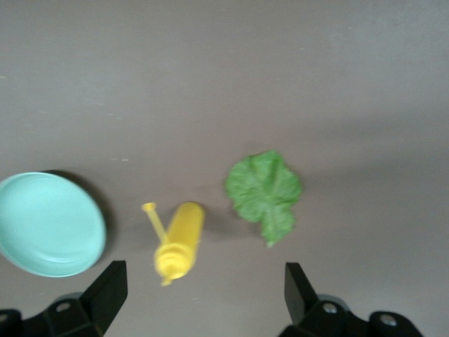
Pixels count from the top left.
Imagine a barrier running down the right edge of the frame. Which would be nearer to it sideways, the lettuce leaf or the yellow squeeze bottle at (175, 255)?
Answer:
the lettuce leaf
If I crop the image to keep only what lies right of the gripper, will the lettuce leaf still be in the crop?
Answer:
yes
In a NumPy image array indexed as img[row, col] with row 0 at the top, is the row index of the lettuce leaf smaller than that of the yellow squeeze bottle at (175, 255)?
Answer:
yes
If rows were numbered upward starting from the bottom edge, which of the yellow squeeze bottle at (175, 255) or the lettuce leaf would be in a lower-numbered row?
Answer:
the yellow squeeze bottle
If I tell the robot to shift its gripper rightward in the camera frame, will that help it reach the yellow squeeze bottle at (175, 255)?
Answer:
no
